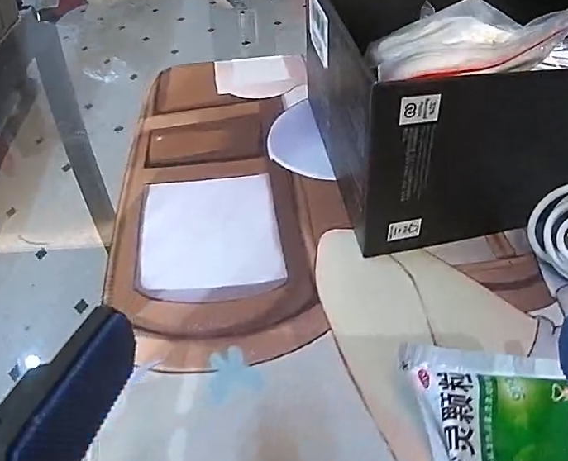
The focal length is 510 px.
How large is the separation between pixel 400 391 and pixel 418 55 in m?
0.108

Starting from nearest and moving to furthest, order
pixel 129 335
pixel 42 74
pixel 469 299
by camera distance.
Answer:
pixel 129 335, pixel 469 299, pixel 42 74

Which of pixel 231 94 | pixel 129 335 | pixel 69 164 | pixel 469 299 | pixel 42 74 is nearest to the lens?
pixel 129 335

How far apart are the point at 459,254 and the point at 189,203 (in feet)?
0.375

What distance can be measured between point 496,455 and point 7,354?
170mm

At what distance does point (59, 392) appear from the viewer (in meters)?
0.082

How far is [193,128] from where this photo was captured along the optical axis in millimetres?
259

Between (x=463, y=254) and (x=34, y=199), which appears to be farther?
(x=34, y=199)

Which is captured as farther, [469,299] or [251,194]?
[251,194]

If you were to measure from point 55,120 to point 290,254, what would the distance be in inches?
7.17

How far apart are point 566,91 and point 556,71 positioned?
0.010 metres

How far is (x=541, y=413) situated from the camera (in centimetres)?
12.9

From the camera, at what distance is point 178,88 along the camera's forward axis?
0.289m

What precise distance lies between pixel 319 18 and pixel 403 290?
0.385 ft

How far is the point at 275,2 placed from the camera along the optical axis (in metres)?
0.391

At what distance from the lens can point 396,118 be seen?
0.480 ft

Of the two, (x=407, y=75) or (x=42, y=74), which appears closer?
(x=407, y=75)

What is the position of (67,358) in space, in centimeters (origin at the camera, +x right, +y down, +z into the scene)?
(-4.3, 2.6, 9.2)

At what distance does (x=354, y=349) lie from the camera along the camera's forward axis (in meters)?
0.164

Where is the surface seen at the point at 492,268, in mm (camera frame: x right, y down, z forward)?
(79, 16, 182)

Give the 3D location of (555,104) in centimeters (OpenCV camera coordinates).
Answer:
(9.2, -4.1, 15.1)

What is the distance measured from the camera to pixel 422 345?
0.488 ft

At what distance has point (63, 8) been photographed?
1.388ft
